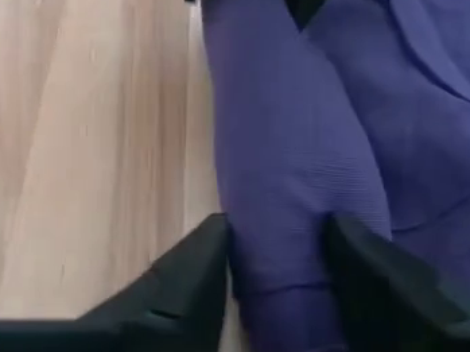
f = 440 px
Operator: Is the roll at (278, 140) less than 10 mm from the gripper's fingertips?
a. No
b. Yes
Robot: a
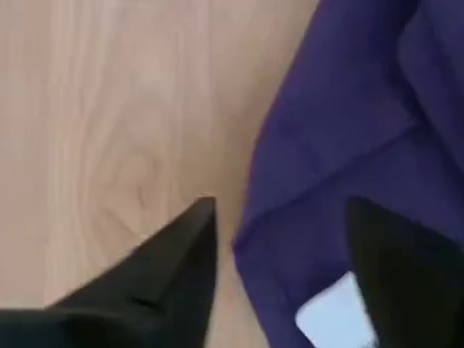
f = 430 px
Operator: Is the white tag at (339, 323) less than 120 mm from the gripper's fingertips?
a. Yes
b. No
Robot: a
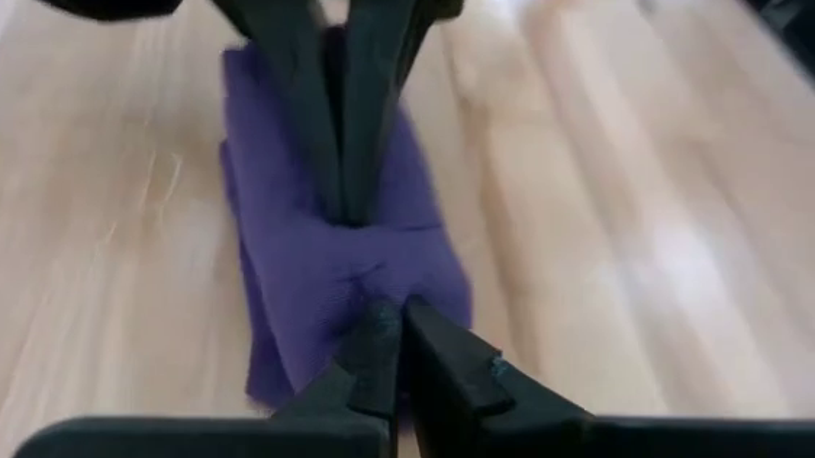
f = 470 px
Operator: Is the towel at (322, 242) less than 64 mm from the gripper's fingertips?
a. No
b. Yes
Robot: b
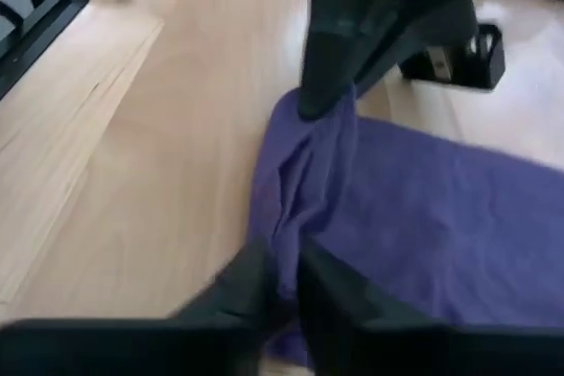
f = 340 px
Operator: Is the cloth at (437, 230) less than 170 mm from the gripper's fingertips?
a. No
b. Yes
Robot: b
